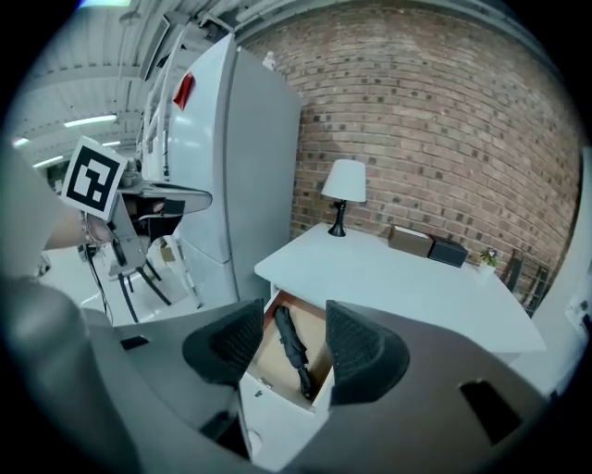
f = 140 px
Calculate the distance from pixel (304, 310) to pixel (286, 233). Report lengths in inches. About 19.8 inches.
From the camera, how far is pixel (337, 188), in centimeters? The depth is 54.3 centimeters.
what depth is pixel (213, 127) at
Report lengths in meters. Roughly 0.296 meters.
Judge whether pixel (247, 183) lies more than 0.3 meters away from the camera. yep
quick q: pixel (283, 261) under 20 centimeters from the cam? nope
